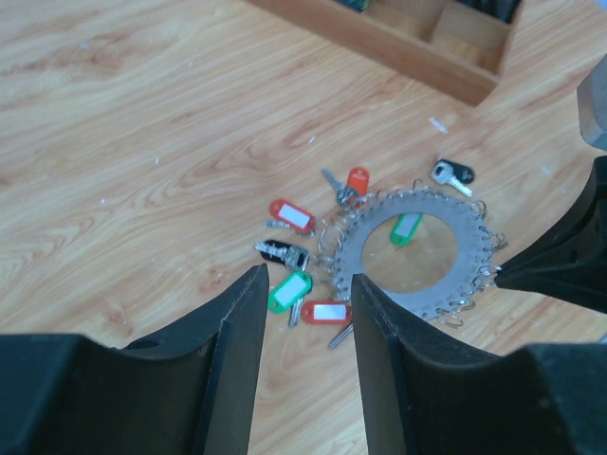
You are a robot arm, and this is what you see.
If a hook dragged the black tag at (465, 174) horizontally until it reached the nearer side edge of the picture, would it move right or left?
Answer: Right
To push the black tag at (465, 174) toward the key at (296, 286), which side of the black tag at (465, 174) does my hand go on, right or left, from the camera's view?
Answer: Right
If you crop this photo a little at a time from the top edge, which of the key at (296, 286) or the black tag at (465, 174) gets cut off first?
Answer: The black tag
